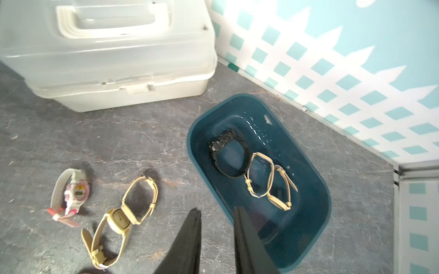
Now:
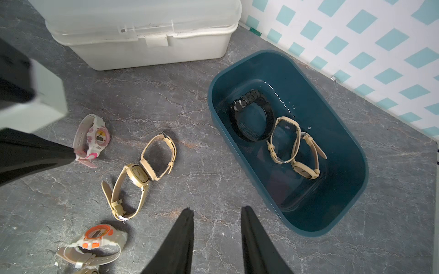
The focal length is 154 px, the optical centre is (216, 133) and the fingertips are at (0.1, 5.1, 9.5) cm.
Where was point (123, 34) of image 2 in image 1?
[104, 86]
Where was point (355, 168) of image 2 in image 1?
[321, 201]
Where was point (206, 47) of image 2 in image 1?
[186, 88]
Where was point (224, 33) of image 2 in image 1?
[203, 79]
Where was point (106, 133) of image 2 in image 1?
[85, 185]
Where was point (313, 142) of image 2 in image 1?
[285, 175]
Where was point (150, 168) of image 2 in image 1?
[131, 213]
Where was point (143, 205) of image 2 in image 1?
[124, 249]
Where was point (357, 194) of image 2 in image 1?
[324, 223]
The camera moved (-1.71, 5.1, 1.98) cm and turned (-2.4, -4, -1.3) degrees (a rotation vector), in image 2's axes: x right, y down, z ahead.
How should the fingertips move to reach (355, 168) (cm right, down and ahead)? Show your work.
In image 1: (321, 201)
Lens distortion: small, but non-square pixels can throw off triangulation
Estimated depth ≈ 23.1 cm
Right of the camera ≈ 21.0 cm
Down from the camera ≈ 5.0 cm
Offset = (right, down, depth) - fingertips = (21.0, 5.0, 23.1) - (0.1, 5.1, 9.5) = (20.9, -0.1, 13.6) cm
Is that point where the fingertips would close? no
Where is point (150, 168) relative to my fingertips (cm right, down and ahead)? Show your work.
In image 1: (131, 213)
Lens distortion: small, but non-square pixels can throw off triangulation
Estimated depth ≈ 21.0 cm
Right of the camera ≈ -9.0 cm
Down from the camera ≈ 4.5 cm
Offset = (right, down, depth) - fingertips = (-9.0, 4.5, 21.0) - (0.1, 5.1, 9.5) = (-9.1, -0.6, 11.5) cm
Is that point where the fingertips would close? no
